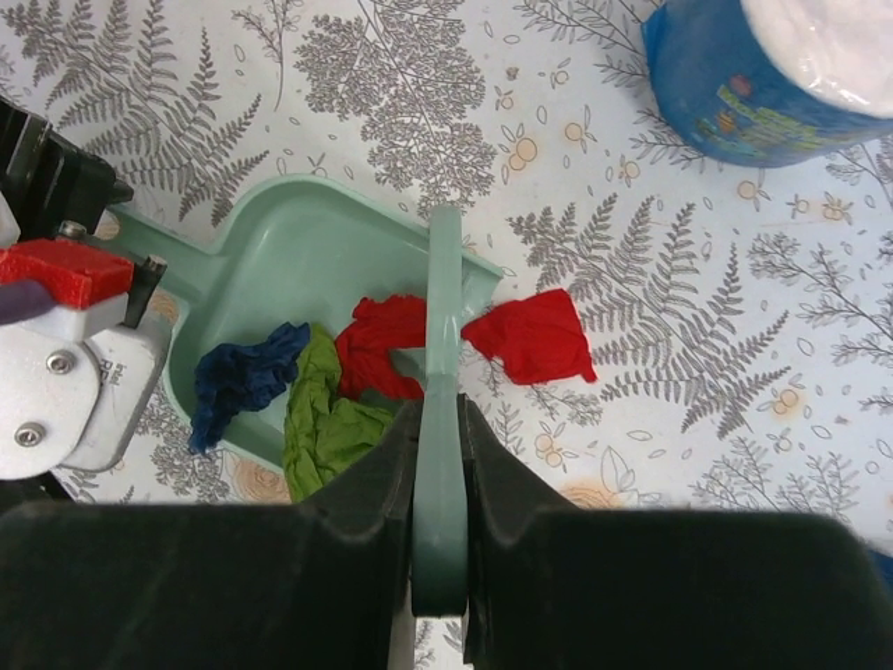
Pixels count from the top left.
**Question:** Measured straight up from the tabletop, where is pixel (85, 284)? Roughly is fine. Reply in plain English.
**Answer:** It's 7 inches up.

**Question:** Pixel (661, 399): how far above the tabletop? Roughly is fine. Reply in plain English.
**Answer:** It's 0 inches up.

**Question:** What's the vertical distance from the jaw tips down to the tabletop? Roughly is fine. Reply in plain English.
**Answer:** I'd estimate 5 inches.

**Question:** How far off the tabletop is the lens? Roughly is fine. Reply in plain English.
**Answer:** It's 11 inches up.

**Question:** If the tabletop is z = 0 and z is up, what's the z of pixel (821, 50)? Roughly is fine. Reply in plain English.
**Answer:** It's 4 inches up.

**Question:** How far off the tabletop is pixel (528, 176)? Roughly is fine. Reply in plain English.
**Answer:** Its height is 0 inches.

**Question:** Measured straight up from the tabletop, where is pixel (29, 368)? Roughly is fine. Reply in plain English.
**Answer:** Its height is 7 inches.

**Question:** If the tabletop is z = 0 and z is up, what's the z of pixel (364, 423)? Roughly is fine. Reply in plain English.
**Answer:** Its height is 1 inch.

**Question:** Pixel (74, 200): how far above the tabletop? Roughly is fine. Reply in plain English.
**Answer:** Its height is 5 inches.

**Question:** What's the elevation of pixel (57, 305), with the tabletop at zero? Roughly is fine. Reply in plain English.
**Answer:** Its height is 7 inches.

